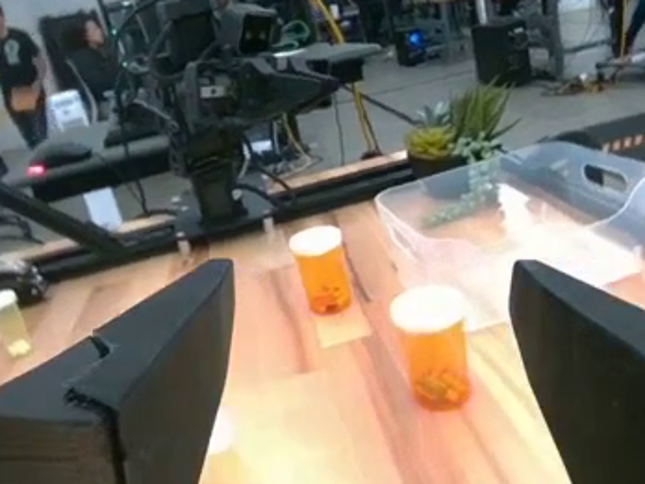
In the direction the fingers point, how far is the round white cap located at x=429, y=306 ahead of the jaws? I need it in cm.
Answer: Something like 22.8 centimetres.
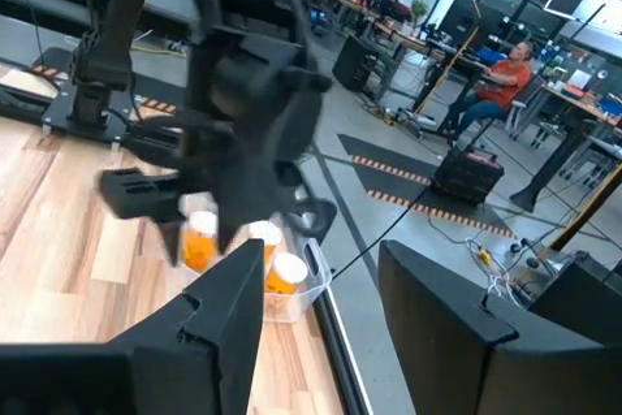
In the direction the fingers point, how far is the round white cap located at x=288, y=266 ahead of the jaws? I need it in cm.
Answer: Something like 37.1 centimetres.
